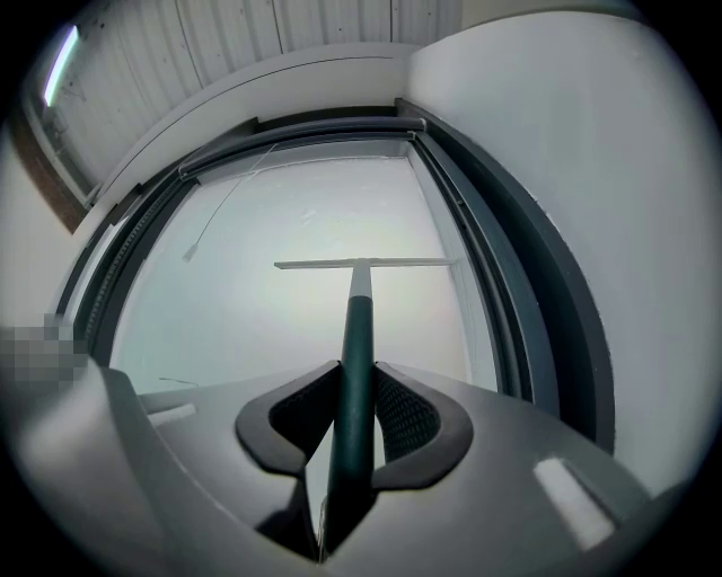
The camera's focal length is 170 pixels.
Between the spot at pixel (x=474, y=339) and the spot at pixel (x=348, y=188), the one that comes first in depth is the spot at pixel (x=474, y=339).
The distance from the spot at pixel (x=456, y=292) to the spot at pixel (x=422, y=170) is 27.3 cm.
The depth of the spot at pixel (x=456, y=292) is 20.5 cm.
Relative to the camera, the spot at pixel (x=422, y=170) sits at a depth of 31.0 cm.
In this image, the depth of the spot at pixel (x=270, y=319) is roughly 20.4 cm.
From the viewpoint of this photo, the spot at pixel (x=421, y=340) is 18.6 cm away.
The z-distance from the camera to the spot at pixel (x=396, y=182) is 34.5 cm.
